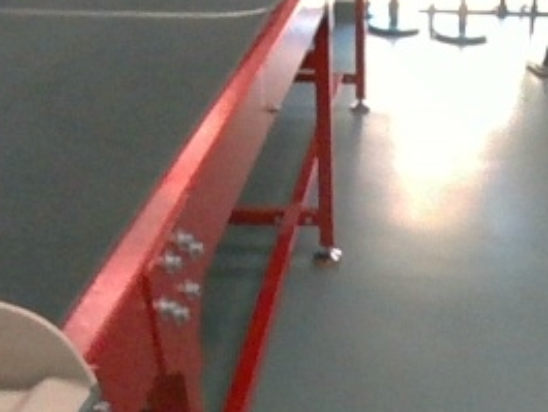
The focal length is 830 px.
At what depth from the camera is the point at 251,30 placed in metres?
1.326

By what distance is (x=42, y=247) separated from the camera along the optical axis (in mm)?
718

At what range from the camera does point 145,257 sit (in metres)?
0.689

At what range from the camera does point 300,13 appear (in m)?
1.559

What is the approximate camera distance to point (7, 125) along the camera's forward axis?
98.6 centimetres

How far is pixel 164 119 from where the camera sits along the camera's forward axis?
0.985 metres

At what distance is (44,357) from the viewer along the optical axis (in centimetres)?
32.4

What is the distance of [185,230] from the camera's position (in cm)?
77.3

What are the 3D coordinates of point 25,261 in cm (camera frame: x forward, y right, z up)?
(69.6, -19.4, -4.7)

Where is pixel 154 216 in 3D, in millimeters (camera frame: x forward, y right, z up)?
(755, -102, -11)

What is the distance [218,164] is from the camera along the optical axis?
927 millimetres
